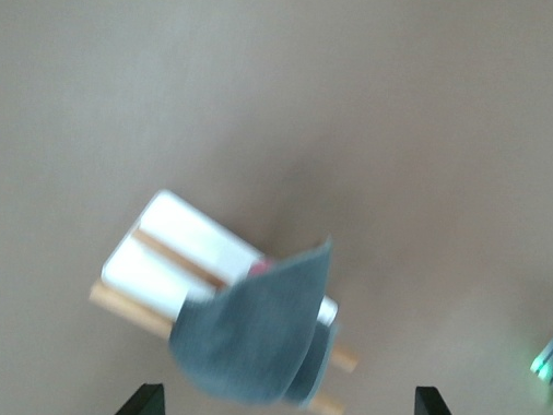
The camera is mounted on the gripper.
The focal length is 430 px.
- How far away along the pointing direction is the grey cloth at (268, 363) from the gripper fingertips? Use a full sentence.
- Projected onto the approach axis, the distance from the fingertips to the grey cloth at (268, 363) comes to 15.2 cm.
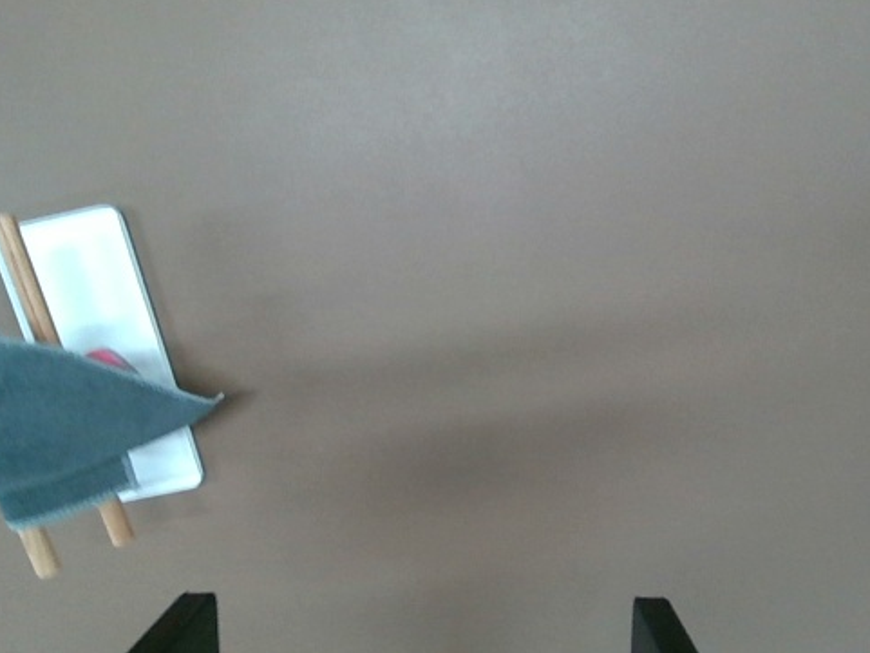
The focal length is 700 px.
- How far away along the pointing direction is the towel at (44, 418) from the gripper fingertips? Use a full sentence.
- Projected onto the approach axis, the distance from the fingertips to the towel at (44, 418) comes to 30.4 cm.
